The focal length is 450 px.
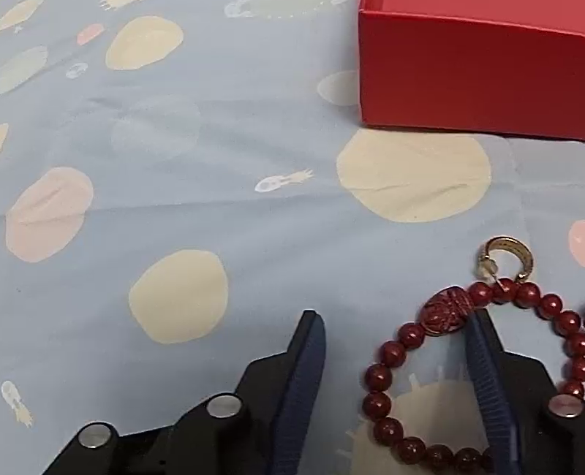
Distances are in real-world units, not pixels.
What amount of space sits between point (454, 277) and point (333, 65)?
111 millimetres

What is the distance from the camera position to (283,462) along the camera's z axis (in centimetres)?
7.7

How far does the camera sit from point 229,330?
135mm

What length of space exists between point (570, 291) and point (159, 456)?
0.403 ft

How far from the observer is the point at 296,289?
0.138m

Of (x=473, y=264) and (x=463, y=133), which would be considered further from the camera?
(x=463, y=133)

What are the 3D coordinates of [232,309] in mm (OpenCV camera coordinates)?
(-19, 22, 138)

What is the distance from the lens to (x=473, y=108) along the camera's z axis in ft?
0.476

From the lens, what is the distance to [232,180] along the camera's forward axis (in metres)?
0.163

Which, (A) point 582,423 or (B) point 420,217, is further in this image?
(B) point 420,217

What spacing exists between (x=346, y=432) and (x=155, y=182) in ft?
0.372

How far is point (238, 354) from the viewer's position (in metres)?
0.131

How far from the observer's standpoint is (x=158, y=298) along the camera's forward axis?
144 millimetres

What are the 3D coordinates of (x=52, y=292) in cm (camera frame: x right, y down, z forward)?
(-9.2, 2.2, 15.3)

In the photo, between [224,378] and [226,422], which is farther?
[224,378]

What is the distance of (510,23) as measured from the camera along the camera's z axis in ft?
0.367

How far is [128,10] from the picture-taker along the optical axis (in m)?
0.250

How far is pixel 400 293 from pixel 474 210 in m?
0.039

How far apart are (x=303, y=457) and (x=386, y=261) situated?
0.211 feet

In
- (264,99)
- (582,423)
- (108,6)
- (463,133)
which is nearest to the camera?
(582,423)

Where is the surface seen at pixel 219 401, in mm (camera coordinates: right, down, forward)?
(-15, 32, 84)

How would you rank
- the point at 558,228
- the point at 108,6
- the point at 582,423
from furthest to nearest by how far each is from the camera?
1. the point at 108,6
2. the point at 558,228
3. the point at 582,423

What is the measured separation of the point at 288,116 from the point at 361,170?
41 millimetres
